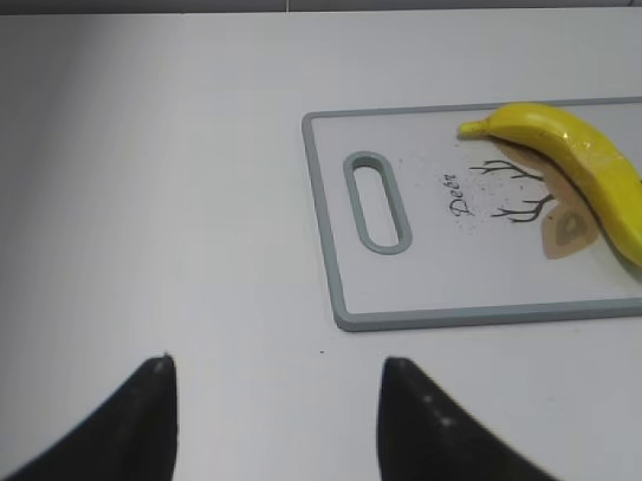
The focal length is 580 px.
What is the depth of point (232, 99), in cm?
55.2
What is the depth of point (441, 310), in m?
0.395
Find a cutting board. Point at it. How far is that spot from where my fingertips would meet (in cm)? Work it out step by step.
Where the fingertips would meet: at (277, 403), depth ≈ 12.0 cm
Cutting board: at (446, 231), depth ≈ 44.0 cm
Ahead = object depth - fingertip depth = 44.0 - 12.0 = 32.0 cm
Right of the fingertips ≈ 13.4 cm
Down from the fingertips ≈ -4.4 cm
Distance = √(ahead² + right² + down²) = √(32.0² + 13.4² + (-4.4)²) = 35.0 cm
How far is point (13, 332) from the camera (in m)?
0.391
